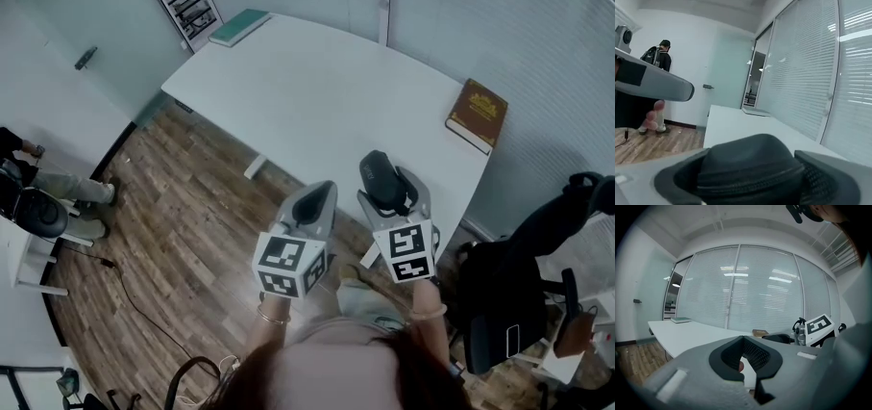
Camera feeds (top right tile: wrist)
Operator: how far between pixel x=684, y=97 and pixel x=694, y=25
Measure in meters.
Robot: 2.828 meters
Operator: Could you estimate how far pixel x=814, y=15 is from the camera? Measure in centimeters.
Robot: 69.2 centimeters
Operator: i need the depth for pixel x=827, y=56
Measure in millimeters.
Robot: 573 millimeters
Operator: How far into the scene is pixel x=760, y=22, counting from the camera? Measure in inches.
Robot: 83.1 inches
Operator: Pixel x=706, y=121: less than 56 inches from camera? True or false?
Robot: False
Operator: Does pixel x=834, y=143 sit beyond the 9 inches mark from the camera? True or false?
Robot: True
